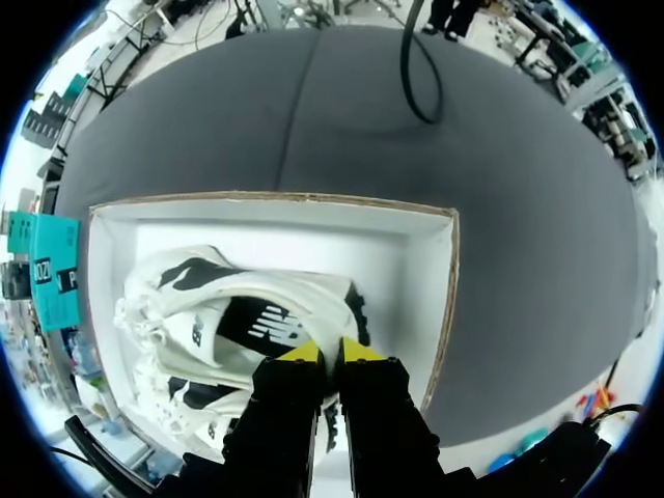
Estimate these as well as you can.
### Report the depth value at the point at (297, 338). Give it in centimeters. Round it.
Around 15 centimeters.

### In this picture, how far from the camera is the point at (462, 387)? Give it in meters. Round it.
The point at (462, 387) sits about 0.20 meters away.

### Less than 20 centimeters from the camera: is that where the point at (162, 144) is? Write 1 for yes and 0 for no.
0

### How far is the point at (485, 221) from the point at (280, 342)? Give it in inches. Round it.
It's about 10 inches.

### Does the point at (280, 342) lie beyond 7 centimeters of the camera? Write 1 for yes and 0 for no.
1

